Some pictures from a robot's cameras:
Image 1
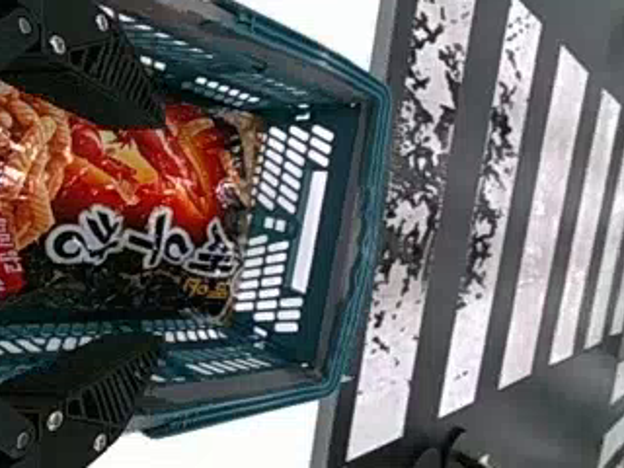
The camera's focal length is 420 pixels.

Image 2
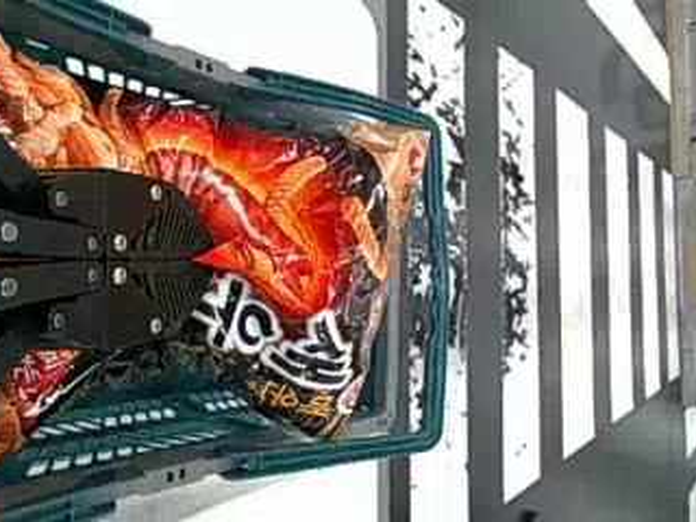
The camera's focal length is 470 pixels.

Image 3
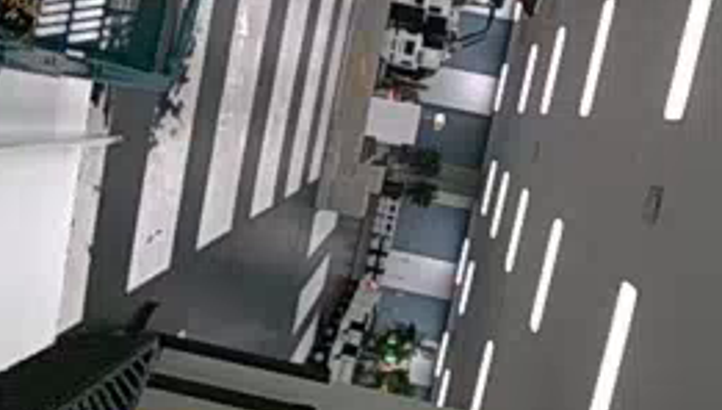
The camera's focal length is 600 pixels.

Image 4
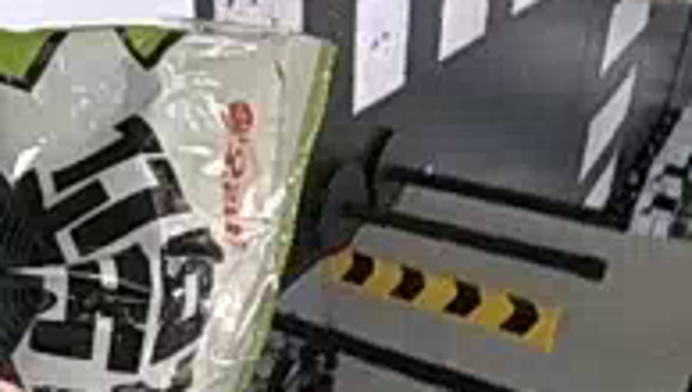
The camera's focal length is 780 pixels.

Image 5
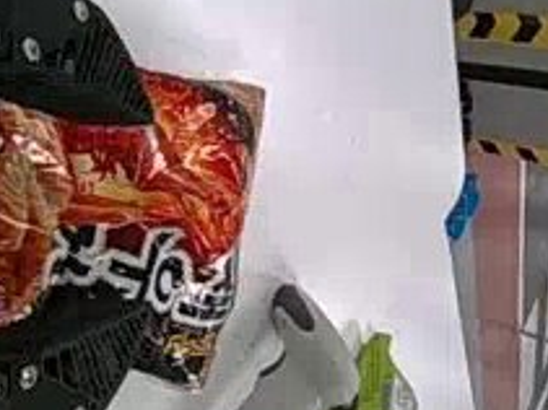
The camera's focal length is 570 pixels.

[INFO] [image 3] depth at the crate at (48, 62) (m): 0.3
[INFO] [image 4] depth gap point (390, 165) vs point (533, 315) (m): 0.5
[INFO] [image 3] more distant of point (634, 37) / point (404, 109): point (404, 109)
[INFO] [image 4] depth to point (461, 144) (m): 3.7
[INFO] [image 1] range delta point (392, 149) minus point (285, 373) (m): 1.4
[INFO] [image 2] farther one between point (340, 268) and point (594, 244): point (594, 244)
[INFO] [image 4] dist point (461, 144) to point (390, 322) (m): 1.3
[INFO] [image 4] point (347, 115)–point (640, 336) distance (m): 1.1
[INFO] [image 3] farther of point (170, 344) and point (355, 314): point (355, 314)
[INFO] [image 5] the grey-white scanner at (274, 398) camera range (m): 0.4
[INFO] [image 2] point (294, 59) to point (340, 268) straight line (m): 0.3
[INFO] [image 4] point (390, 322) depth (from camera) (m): 2.7
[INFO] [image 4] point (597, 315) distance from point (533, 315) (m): 0.2
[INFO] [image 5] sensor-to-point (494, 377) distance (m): 4.9
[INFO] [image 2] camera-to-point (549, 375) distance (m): 2.6
